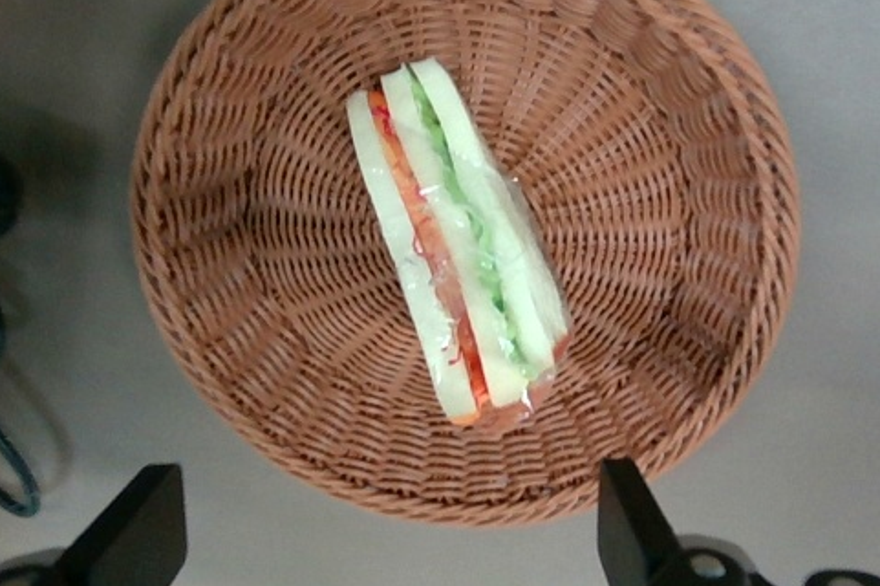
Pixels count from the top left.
### To get the tool pointing straight at the round basket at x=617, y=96, which way do I go and by how much? No need to be exact.
right 7 centimetres, then up 9 centimetres

### In the direction the gripper is pointing, how far off is the round basket? No need to be exact.
17 centimetres

